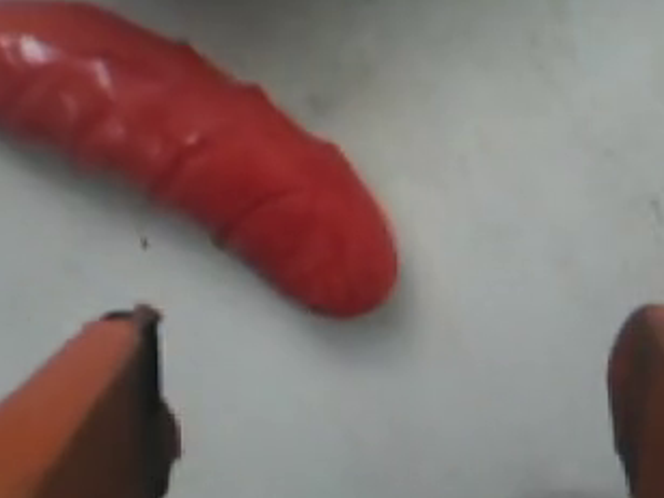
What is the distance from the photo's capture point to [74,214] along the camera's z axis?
0.689 ft

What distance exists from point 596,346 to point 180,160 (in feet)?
0.348

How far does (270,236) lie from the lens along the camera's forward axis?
0.192 m

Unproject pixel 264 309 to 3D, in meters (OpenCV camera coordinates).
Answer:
(-0.014, 0.012, 0.221)

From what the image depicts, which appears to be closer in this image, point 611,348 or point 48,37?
point 48,37

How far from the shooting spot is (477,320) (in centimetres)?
23.1

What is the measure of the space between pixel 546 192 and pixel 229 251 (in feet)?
0.230

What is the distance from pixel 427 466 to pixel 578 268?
0.054 metres

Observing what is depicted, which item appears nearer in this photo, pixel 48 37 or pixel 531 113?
pixel 48 37

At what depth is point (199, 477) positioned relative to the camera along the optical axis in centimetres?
22.8

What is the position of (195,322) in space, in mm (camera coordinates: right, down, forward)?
(-27, 14, 220)

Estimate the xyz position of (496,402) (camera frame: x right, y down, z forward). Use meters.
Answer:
(0.036, 0.033, 0.236)

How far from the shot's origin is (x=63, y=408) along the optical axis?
0.313ft

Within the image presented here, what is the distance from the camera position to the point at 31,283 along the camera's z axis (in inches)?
8.33

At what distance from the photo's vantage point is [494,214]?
22.6 cm

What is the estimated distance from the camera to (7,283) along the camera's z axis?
0.211 meters

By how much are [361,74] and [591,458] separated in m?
0.102

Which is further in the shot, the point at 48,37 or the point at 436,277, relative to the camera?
the point at 436,277

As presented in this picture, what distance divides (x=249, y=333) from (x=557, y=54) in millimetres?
86

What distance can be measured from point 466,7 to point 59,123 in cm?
8.5

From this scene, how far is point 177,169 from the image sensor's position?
18.6cm
